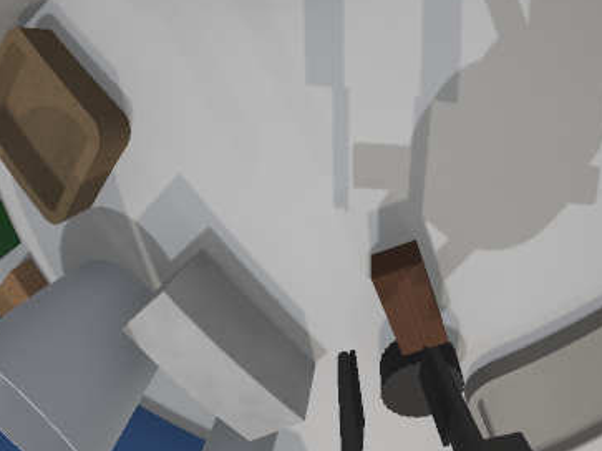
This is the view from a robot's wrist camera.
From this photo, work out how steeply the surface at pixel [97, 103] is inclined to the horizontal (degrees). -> 90°.
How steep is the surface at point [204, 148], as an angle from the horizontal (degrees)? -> 0°.
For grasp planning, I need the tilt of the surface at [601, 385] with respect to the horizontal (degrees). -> 0°.
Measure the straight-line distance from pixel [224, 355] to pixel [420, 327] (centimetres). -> 9.4cm.
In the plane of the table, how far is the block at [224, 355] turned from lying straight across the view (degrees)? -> 49°.
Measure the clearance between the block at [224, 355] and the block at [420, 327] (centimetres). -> 5.8cm.
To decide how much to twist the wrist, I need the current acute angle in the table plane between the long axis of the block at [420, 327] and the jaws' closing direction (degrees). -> 68°.
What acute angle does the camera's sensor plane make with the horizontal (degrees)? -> 23°.
